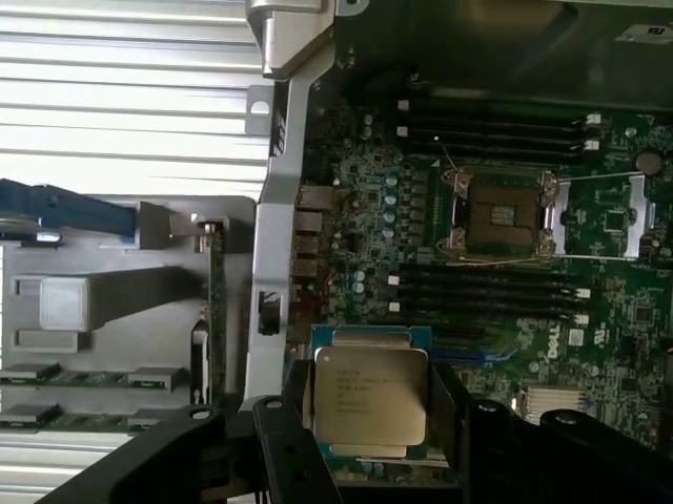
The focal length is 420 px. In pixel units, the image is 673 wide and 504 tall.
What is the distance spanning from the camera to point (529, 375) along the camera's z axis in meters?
0.338

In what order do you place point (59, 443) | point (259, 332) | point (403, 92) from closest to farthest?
point (259, 332)
point (403, 92)
point (59, 443)

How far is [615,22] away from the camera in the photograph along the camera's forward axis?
0.208 metres

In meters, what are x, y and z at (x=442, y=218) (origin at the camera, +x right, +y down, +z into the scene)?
(0.087, -0.031, 0.337)

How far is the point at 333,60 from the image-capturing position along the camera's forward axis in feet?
0.663

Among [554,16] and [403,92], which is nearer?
[554,16]

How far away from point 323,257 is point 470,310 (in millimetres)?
127

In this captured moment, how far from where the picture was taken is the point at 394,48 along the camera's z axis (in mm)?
259

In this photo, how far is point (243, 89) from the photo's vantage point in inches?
14.01

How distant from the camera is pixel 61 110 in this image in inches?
14.18

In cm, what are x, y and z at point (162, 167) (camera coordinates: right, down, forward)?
(-15.1, -7.8, 35.9)

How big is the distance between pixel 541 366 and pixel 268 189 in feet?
0.904

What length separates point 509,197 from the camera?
33.6 centimetres

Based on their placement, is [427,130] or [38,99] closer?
[427,130]

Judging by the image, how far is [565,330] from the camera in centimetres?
33.8

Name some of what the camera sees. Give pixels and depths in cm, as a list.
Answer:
- cpu (371, 397): 13.8 cm

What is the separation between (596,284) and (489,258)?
92 mm

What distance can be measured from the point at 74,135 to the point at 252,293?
28.6 centimetres
